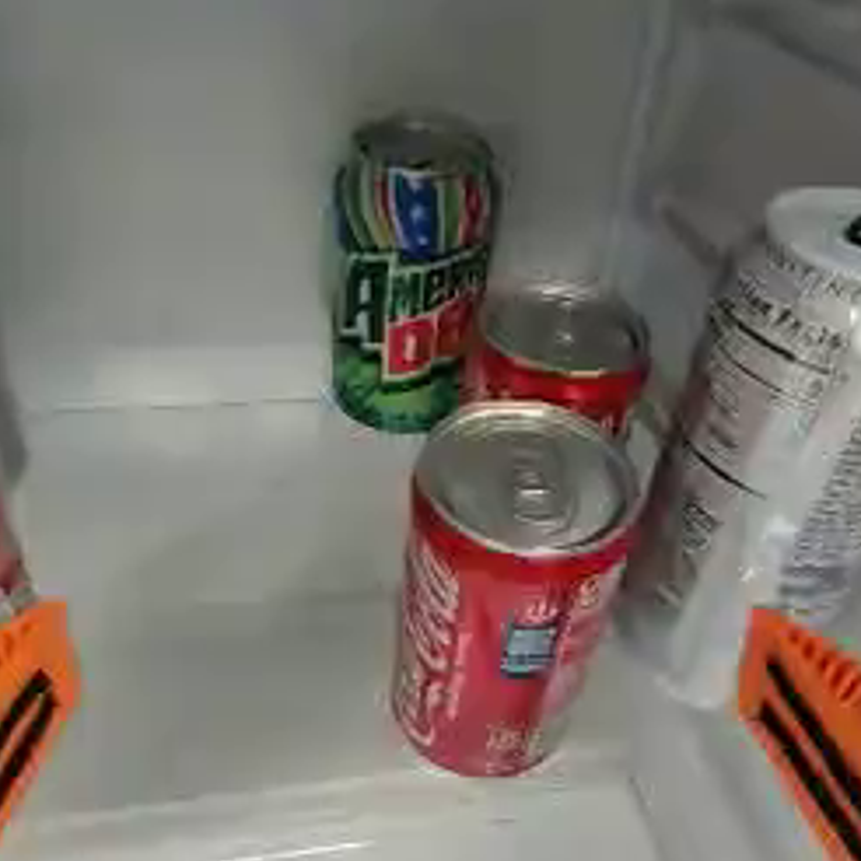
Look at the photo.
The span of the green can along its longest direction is 130 mm.
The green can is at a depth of 304 mm.
